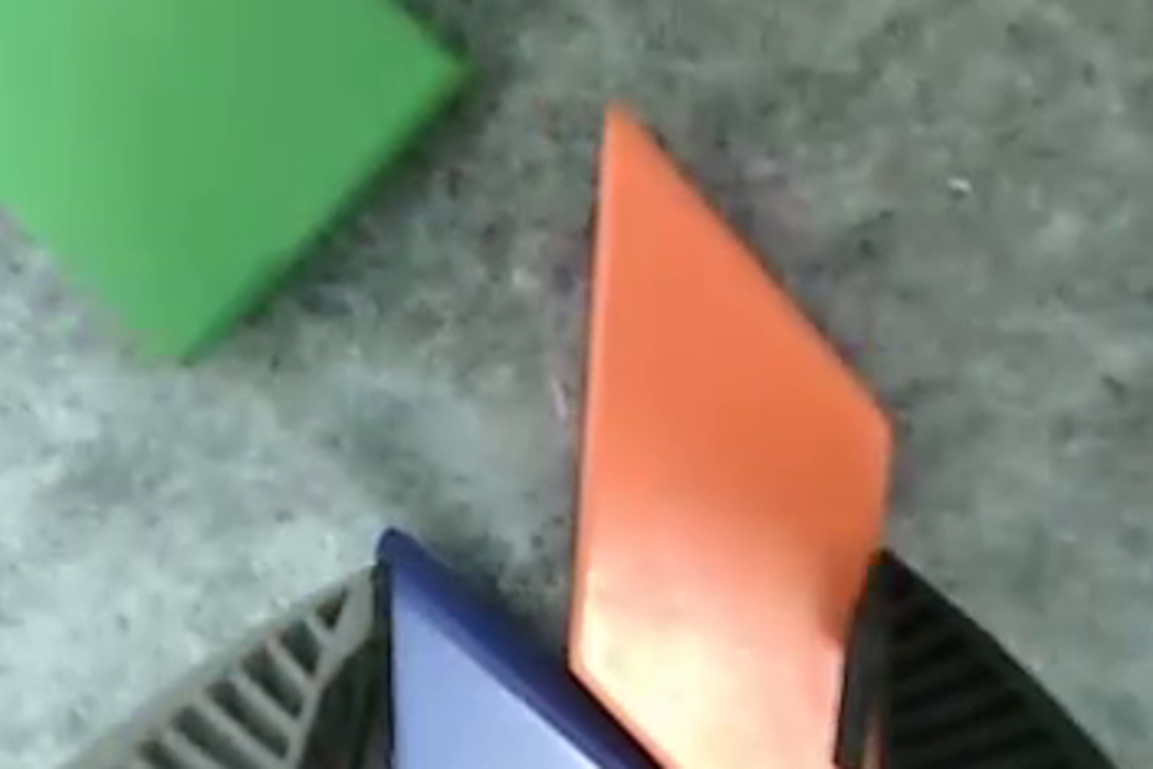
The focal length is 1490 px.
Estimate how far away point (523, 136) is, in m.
0.126
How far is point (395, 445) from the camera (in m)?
0.135
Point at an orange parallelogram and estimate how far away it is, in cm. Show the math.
Location: (724, 520)
Opposite edges: (578, 508), (883, 527)
Size in the image = sqrt((883 - 578)^2 + (527 - 508)^2) = 306 px
True size: about 2.5 cm
Distance from the camera = focal length * true size / size in the image = 1490 * 2.5 / 306 = 12.2 cm
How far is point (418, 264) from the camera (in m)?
0.130
